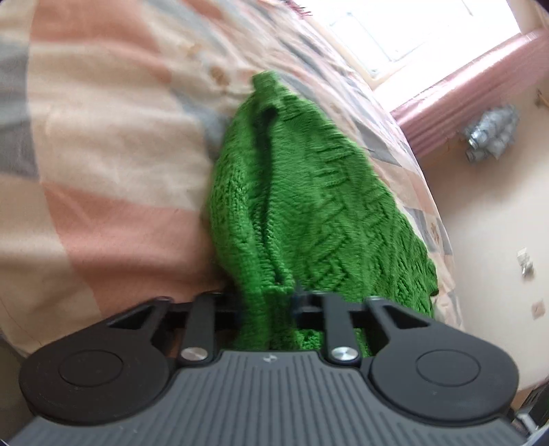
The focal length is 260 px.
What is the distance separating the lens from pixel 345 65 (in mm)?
1016

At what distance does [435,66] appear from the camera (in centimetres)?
167.6

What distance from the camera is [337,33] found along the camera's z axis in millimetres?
2105

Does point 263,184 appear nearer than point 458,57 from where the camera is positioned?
Yes

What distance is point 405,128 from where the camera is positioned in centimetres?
182.1

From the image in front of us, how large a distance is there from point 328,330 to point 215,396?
40 mm

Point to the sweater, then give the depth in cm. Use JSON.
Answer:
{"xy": [309, 213], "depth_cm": 18.5}

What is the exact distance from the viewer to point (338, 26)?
2046 millimetres

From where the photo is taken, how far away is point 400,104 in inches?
71.85

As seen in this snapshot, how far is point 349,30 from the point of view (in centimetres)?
204.9

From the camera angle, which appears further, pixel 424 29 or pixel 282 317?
pixel 424 29

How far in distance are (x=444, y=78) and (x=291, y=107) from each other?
2.213 metres

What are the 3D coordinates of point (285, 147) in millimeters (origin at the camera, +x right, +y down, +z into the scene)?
(13, -60, 208)

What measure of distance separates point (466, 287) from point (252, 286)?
6.377ft

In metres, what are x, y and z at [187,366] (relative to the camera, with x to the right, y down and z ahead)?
(-0.021, 0.039, 0.056)

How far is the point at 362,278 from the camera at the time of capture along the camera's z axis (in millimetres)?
200

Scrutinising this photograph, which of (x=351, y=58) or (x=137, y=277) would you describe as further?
(x=351, y=58)

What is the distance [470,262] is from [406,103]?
1387 millimetres
